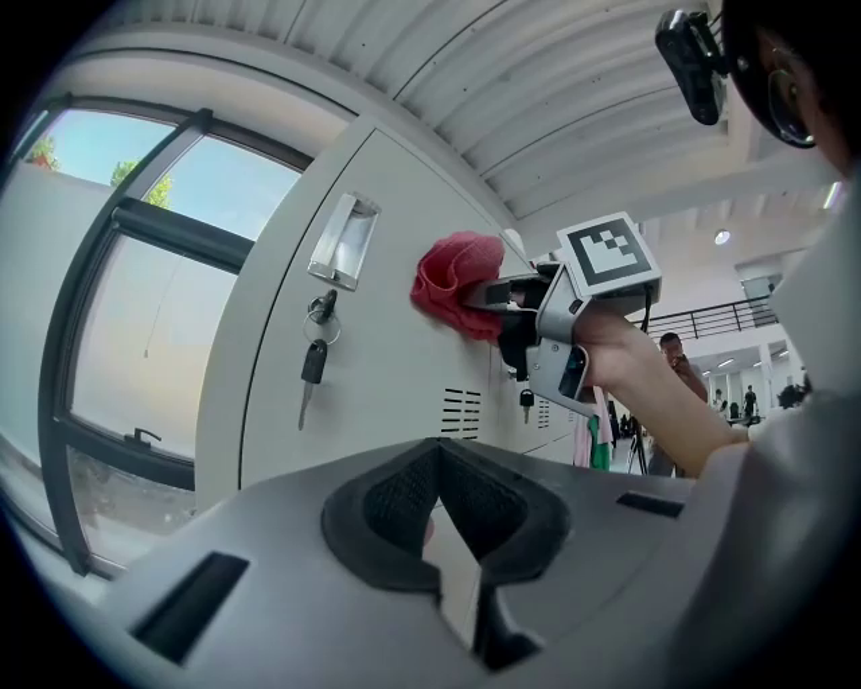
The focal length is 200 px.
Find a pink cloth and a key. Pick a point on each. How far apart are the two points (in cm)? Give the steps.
Pink cloth: at (464, 259), depth ≈ 18.6 cm
Key: at (315, 359), depth ≈ 10.7 cm
Offset across the image ≈ 13.3 cm
Depth offset = 18.6 - 10.7 = 7.9 cm
Total distance = √(offset across the image² + depth offset²) = √(13.3² + 7.9²) = 15.5 cm
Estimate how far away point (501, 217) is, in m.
1.303
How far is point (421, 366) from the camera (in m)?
0.204
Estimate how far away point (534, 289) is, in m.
0.170
